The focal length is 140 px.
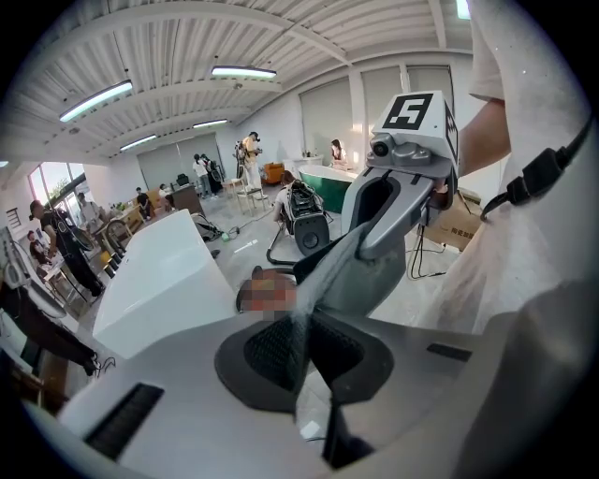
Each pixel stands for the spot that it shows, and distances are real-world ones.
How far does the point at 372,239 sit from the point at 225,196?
4679mm

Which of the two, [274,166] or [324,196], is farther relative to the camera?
[274,166]

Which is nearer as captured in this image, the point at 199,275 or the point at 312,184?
the point at 199,275

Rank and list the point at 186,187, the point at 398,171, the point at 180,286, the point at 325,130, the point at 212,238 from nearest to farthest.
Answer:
the point at 398,171 < the point at 180,286 < the point at 212,238 < the point at 186,187 < the point at 325,130

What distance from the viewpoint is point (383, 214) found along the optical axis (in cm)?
11.6

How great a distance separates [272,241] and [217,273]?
0.987m

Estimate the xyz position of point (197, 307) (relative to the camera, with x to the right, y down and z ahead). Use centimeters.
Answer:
(-47.6, 33.2, 54.8)

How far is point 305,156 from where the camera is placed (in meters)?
3.528

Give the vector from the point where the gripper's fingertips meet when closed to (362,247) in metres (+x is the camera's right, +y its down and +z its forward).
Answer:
(0.048, -0.045, 0.007)

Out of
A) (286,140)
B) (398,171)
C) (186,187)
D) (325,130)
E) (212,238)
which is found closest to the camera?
(398,171)

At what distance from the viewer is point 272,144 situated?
4334 millimetres

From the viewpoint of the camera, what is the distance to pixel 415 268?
106.4 centimetres

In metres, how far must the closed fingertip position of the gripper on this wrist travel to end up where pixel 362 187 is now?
0.137

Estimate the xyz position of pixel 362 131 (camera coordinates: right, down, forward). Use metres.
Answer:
(1.326, -2.193, 2.363)

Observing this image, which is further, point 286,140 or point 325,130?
point 286,140

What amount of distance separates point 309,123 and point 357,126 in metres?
1.484

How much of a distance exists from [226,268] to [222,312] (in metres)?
0.767

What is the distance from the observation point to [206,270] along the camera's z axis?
1.782 feet

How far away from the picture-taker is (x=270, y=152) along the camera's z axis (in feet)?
15.098

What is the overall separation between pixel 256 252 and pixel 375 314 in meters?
1.273

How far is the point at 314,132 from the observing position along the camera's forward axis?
10.662 ft

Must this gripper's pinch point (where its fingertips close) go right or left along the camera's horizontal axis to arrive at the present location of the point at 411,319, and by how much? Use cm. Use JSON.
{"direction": "right", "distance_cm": 74.9}

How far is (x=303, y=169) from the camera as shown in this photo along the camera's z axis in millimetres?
2289

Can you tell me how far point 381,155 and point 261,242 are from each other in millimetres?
1655

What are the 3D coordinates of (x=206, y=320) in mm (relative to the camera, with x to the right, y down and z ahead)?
(-478, 433, 598)

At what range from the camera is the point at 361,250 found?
0.382 feet

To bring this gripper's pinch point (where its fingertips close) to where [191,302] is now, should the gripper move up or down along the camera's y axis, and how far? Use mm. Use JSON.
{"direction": "down", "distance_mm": 243}
